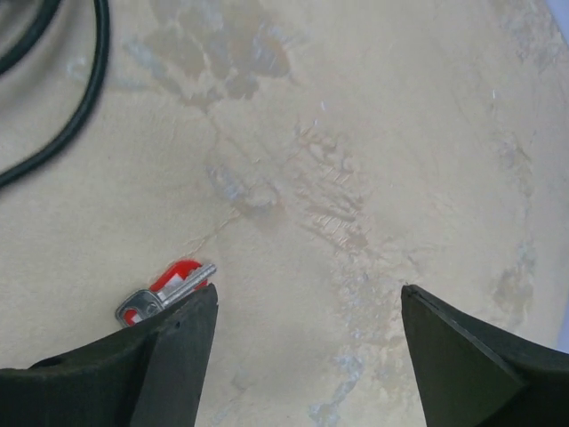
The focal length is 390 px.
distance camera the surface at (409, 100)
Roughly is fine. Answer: Depth: 0.29 m.
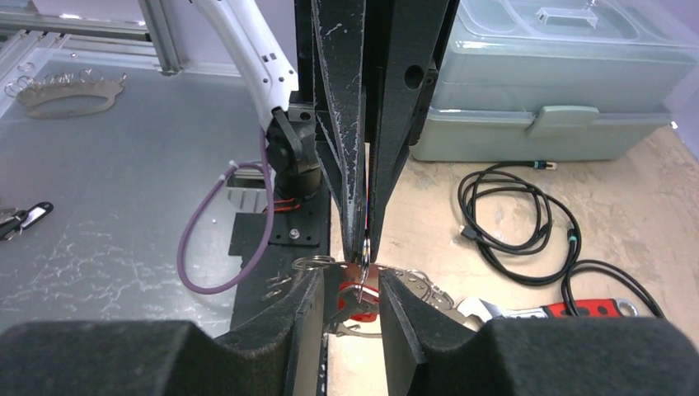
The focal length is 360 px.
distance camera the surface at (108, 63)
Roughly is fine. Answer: Depth: 0.65 m.
